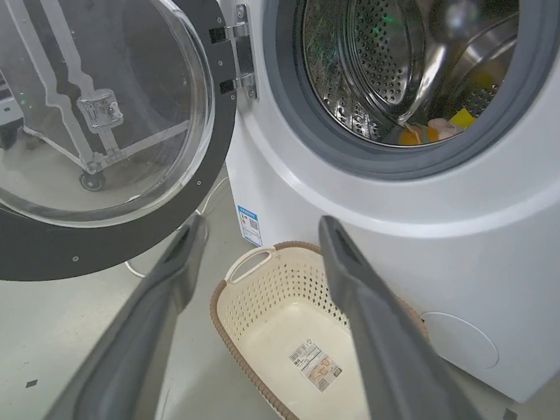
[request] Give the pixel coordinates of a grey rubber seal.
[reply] <288, 113>
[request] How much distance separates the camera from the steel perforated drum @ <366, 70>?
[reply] 28.6in
